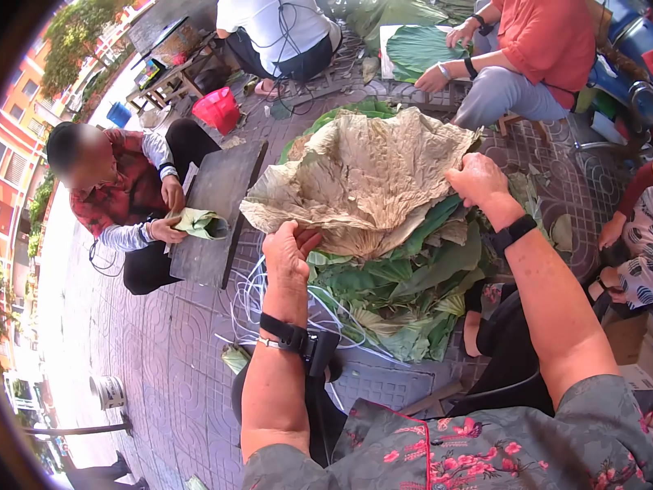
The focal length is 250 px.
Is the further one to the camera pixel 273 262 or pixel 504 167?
pixel 504 167

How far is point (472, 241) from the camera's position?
0.501 metres

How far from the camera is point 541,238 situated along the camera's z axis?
216mm

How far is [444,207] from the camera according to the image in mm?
391

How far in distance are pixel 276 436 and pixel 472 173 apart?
432mm

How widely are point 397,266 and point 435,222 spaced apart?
0.332ft

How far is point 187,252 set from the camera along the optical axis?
0.703 m

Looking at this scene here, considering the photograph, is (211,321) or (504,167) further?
(211,321)

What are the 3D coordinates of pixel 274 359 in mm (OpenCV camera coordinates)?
(-70, 145, 294)

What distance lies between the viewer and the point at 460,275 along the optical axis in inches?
27.13

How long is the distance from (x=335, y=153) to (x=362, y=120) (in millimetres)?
85

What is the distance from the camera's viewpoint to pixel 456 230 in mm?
409

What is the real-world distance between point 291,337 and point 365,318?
0.485 metres

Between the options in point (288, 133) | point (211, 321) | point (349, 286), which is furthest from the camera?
point (288, 133)

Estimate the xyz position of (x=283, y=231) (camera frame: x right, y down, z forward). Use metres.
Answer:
(-0.064, -0.020, 0.372)

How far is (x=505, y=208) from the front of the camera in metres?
0.240

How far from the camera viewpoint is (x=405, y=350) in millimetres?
723

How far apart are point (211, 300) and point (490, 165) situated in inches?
44.00

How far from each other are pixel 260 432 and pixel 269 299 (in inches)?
7.25

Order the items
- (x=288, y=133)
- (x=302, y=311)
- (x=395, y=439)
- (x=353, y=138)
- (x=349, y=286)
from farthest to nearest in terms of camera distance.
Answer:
(x=288, y=133), (x=349, y=286), (x=353, y=138), (x=302, y=311), (x=395, y=439)

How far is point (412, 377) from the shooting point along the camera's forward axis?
70.4cm

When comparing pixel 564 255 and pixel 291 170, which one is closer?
pixel 291 170

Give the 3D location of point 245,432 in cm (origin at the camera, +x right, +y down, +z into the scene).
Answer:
(-11.8, 24.9, 25.5)
